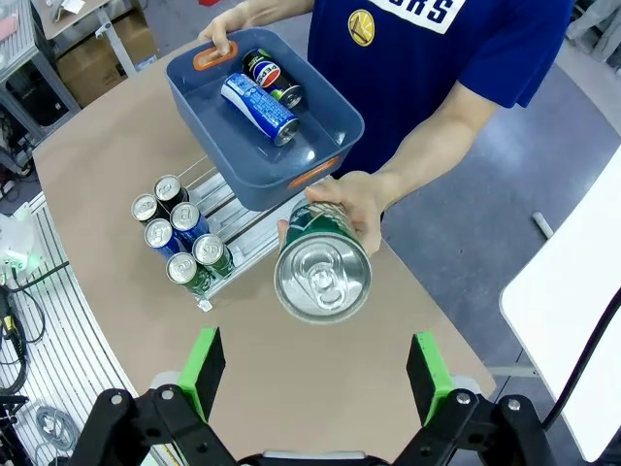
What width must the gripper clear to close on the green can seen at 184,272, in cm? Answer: 4.3 centimetres
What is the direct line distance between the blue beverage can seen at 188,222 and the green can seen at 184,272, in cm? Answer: 8.5 centimetres
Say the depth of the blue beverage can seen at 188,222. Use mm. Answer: 562 millimetres
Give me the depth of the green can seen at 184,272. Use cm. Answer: 53.6 centimetres
